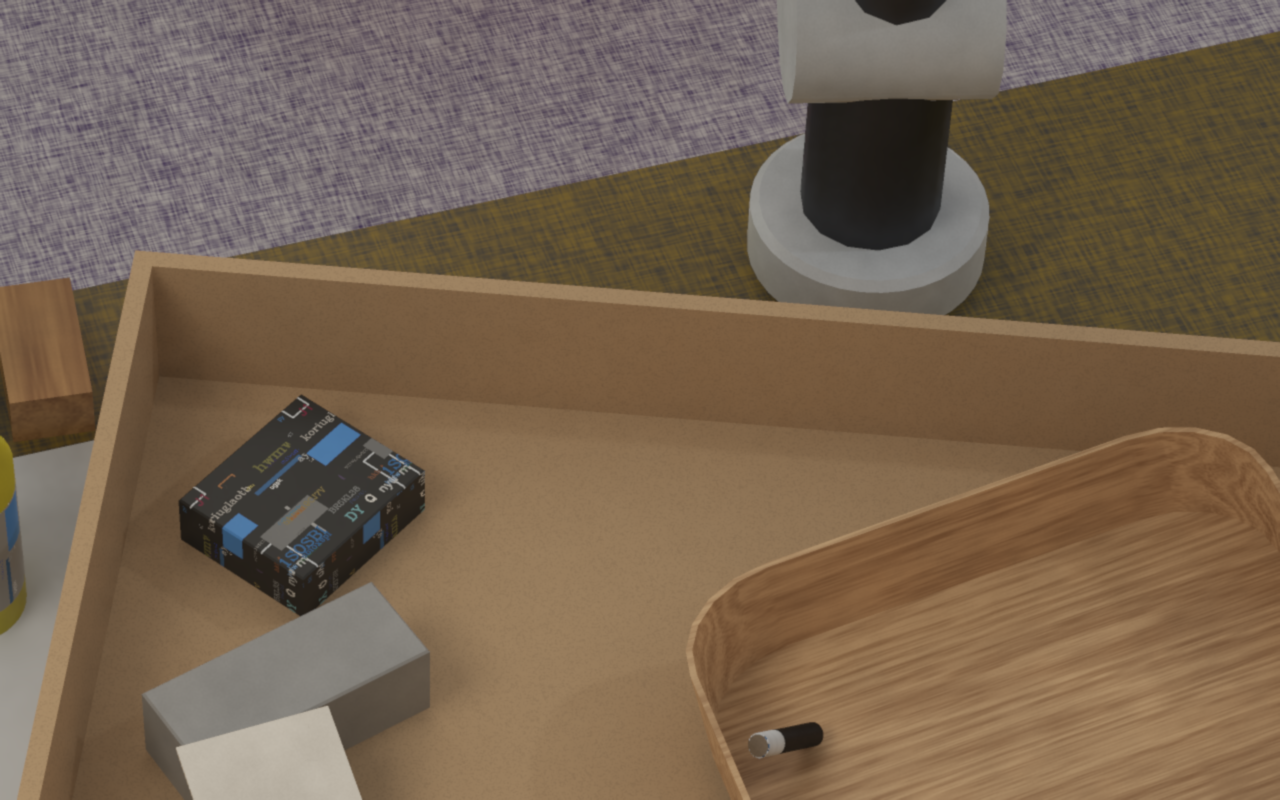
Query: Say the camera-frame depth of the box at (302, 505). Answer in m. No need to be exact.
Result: 2.0 m
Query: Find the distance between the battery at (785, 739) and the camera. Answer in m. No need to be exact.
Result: 1.9 m
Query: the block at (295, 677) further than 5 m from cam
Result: No
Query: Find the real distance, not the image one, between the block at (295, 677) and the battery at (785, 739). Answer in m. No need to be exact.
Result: 0.2 m
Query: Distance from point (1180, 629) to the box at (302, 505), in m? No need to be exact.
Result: 0.4 m
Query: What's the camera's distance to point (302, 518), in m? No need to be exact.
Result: 2.0 m
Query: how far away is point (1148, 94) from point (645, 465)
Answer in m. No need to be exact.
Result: 0.4 m
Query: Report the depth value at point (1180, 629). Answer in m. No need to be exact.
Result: 1.9 m
